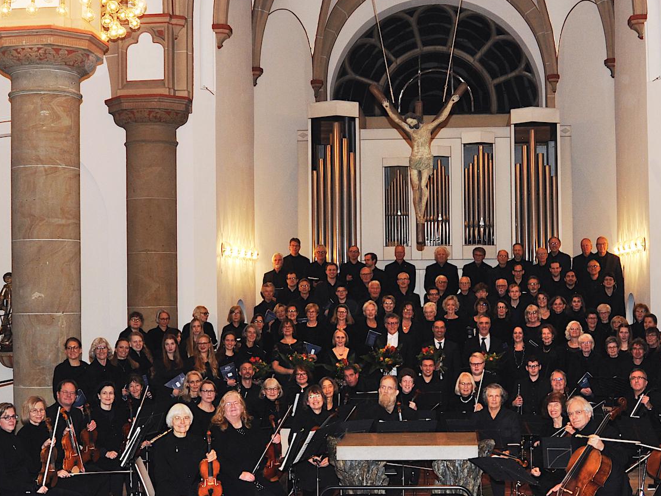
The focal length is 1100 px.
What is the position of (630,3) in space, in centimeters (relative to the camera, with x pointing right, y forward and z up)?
(386, 1398, 314)

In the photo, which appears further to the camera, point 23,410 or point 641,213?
point 641,213

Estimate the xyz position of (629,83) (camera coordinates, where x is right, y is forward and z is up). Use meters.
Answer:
(3.90, 14.17, 2.15)

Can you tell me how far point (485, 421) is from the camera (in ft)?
27.4

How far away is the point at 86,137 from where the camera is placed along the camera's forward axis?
14.1 metres

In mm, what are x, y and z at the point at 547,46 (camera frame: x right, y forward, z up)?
(3597, 18167, 3356)

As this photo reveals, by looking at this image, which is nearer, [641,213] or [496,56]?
[641,213]

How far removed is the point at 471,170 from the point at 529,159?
3.09 ft

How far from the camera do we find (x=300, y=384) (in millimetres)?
9287

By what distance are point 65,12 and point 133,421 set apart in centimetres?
335

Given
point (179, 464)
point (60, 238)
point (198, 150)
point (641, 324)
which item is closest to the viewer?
point (179, 464)

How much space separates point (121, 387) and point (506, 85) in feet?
36.9

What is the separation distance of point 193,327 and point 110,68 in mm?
3707

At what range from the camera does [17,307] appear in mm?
9504

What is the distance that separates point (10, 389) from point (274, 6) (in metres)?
7.16

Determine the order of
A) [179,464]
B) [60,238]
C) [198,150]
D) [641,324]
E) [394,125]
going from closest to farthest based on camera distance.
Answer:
[179,464] < [60,238] < [641,324] < [198,150] < [394,125]

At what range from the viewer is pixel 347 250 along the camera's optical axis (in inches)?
676

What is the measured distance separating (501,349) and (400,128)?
21.8 feet

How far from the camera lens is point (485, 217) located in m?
17.5

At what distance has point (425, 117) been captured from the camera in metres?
17.2

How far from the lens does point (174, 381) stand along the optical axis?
29.8 feet

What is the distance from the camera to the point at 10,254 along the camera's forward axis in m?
15.3

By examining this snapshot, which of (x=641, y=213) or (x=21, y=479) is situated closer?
(x=21, y=479)
